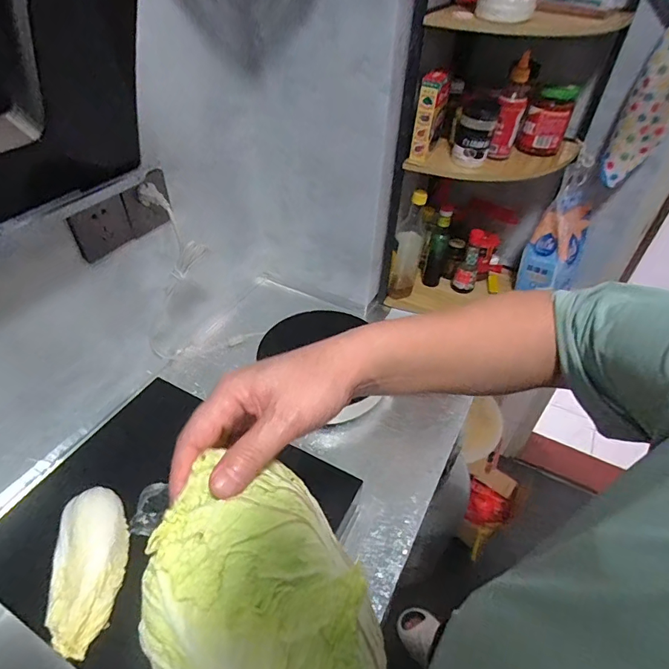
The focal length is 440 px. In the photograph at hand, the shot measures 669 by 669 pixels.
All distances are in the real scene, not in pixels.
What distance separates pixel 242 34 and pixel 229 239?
1.265ft

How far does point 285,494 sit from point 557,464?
1660 millimetres

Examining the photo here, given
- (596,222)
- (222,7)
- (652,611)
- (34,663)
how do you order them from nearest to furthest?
(652,611) < (34,663) < (222,7) < (596,222)

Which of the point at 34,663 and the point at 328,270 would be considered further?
the point at 328,270

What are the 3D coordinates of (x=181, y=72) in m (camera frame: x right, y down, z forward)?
(-0.244, -0.417, 0.702)

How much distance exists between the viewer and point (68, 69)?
51.4 centimetres

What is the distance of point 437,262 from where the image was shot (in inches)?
43.08

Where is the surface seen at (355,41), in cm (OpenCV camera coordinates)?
(3.4, -46.1, 69.3)

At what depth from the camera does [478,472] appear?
1435mm

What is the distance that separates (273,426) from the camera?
25.9cm

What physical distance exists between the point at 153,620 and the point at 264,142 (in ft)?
2.70

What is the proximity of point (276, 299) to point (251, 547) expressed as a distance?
0.85m

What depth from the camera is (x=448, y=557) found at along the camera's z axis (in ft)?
4.32

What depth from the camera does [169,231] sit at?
752 millimetres

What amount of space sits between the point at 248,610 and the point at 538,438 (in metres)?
1.72

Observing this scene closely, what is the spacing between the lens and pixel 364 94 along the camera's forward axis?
73.3 centimetres

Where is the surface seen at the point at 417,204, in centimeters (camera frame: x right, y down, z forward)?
(17.6, -27.5, 93.2)

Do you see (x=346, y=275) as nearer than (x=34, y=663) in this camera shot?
No

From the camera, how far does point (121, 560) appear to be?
52.2 cm

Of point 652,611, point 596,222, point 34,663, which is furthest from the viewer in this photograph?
point 596,222

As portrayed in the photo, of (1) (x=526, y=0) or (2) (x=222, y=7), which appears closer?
(1) (x=526, y=0)

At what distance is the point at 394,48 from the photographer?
687mm

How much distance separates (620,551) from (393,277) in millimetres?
829
